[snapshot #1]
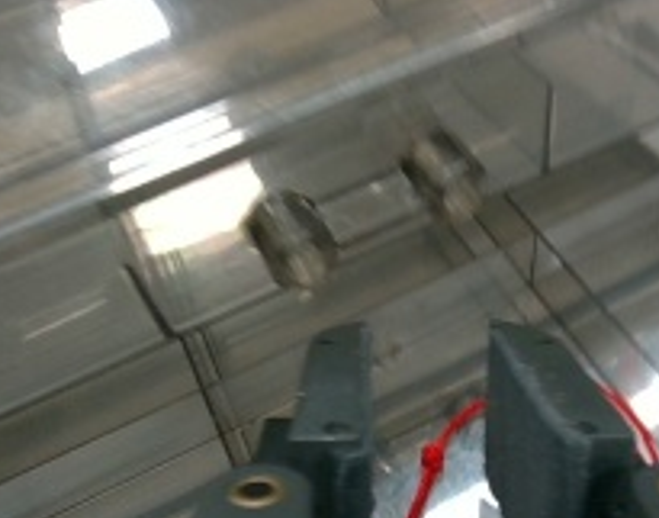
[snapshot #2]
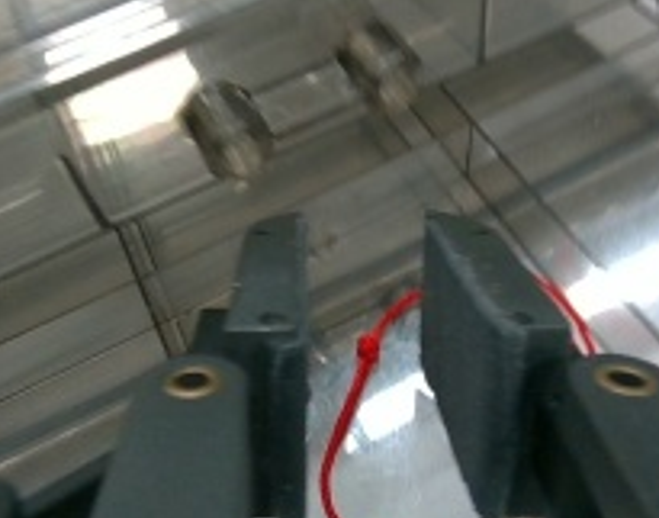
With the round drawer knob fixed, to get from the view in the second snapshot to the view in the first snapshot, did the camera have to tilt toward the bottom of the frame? no
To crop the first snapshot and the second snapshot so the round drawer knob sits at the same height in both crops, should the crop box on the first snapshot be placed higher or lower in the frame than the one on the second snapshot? lower
